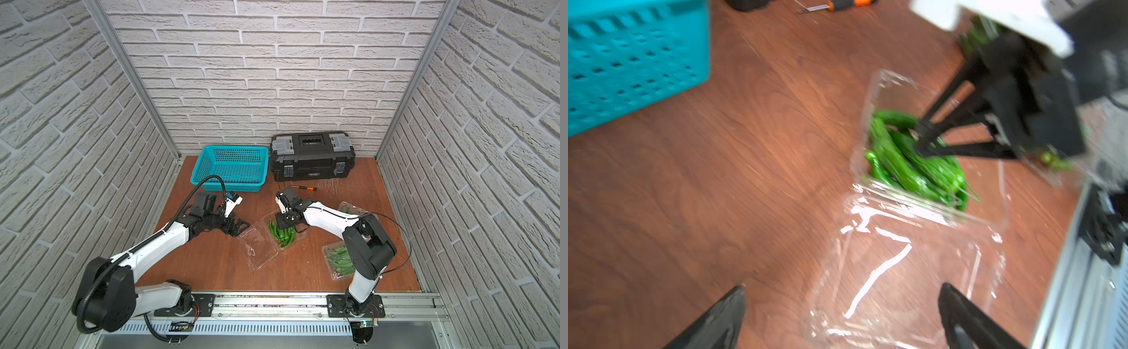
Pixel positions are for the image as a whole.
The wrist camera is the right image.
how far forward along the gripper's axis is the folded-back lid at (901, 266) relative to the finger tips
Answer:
8.5 cm along the approach axis.
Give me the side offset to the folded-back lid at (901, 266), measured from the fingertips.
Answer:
Roughly 6.0 cm to the right.
